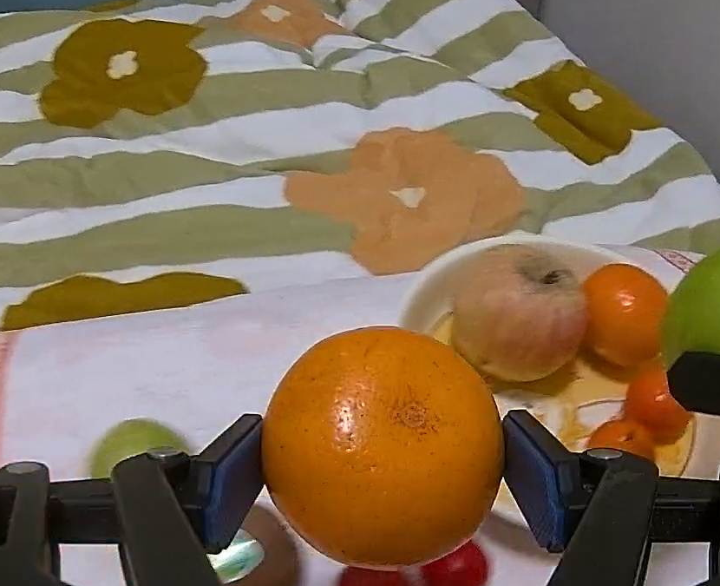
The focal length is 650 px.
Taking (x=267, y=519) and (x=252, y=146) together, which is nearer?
(x=267, y=519)

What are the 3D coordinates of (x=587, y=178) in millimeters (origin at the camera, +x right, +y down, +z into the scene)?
(295, -148, 795)

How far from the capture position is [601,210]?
2.436 ft

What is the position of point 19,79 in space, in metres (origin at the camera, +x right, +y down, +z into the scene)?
(-0.518, -0.319, 0.845)

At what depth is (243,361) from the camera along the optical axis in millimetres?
348

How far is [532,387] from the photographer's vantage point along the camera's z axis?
1.116ft

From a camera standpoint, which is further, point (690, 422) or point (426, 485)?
point (690, 422)

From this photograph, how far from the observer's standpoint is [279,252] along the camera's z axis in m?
0.665

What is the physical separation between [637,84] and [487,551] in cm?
116.6

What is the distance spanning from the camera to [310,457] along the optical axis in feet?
0.442

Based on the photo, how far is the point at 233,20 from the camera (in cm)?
101.4

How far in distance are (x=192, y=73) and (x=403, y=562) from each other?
0.810 m

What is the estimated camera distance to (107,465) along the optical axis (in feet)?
0.810

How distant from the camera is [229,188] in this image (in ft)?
2.370

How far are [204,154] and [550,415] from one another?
1.909 ft

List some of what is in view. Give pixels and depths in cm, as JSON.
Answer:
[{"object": "plate", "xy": [441, 286], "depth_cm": 36.1}, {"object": "reddish apple", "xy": [520, 312], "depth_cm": 30.2}]

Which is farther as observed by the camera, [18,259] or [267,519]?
[18,259]

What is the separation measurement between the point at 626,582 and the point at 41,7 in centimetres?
152.6
